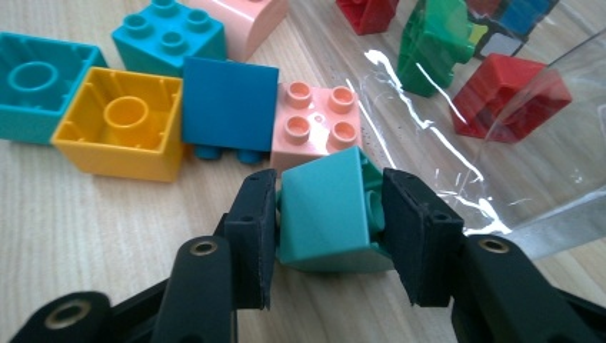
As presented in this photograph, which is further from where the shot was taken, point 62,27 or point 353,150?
point 62,27

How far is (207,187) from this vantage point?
0.375 feet

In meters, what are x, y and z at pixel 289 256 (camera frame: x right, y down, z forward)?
(-0.003, 0.022, 0.082)

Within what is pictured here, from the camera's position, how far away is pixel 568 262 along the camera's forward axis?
0.121 m

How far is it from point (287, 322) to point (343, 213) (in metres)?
0.044

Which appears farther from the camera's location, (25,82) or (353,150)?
(25,82)

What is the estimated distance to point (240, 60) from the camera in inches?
5.69

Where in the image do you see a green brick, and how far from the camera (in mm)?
(432, 43), 131 mm

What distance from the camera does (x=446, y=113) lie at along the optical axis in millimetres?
149

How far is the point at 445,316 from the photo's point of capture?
0.104 metres

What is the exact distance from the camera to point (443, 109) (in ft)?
0.492

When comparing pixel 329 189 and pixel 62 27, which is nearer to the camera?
pixel 329 189

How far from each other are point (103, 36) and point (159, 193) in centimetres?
8.7

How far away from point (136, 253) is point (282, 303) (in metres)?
0.050

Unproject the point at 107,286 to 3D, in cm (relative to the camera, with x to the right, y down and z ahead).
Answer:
(-5.9, 3.5, 9.4)

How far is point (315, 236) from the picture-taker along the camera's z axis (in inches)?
3.13

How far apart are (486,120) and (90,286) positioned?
0.528 feet

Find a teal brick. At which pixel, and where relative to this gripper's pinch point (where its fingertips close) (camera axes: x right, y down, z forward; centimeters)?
(326,210), offset (-0.3, 0.4, -3.2)

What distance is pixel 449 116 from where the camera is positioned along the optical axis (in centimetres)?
14.8
